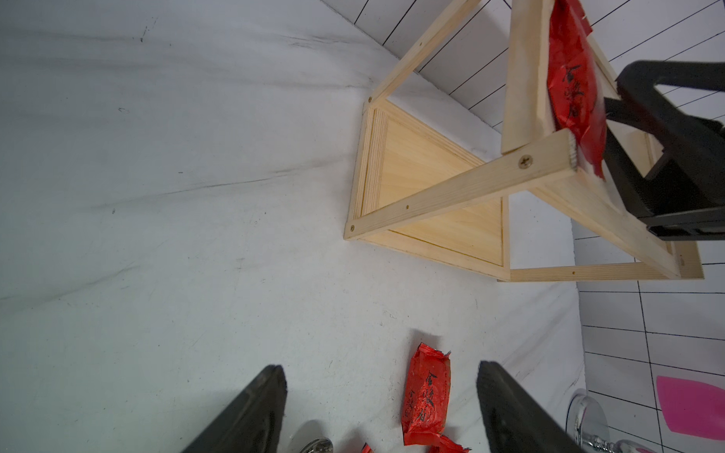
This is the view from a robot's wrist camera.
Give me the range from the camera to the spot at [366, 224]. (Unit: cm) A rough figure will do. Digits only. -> 26
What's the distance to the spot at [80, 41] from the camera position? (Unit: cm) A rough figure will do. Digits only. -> 21
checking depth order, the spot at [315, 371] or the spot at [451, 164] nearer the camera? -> spot at [315, 371]
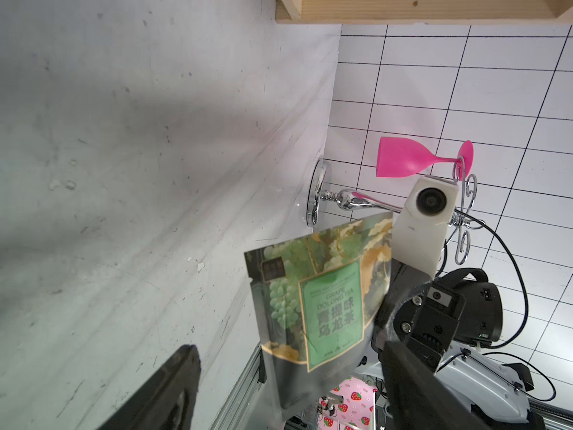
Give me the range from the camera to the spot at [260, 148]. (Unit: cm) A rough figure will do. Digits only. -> 25
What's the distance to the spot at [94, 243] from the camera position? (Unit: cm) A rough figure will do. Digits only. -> 10
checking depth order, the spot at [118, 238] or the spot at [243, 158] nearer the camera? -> spot at [118, 238]
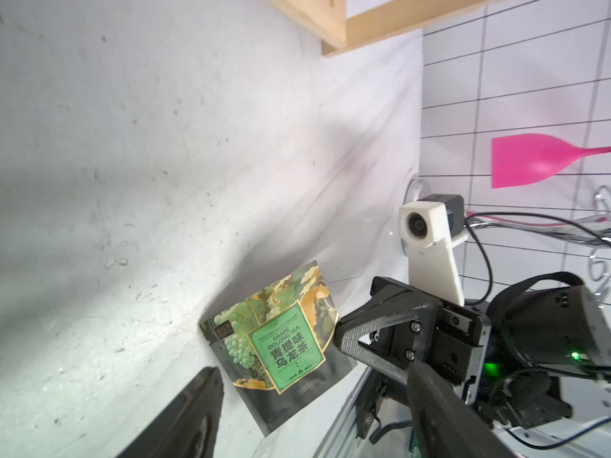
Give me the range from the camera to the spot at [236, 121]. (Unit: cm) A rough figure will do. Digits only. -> 16
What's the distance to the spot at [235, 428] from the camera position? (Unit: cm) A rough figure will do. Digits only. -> 19
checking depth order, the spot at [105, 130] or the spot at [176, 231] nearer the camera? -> spot at [105, 130]
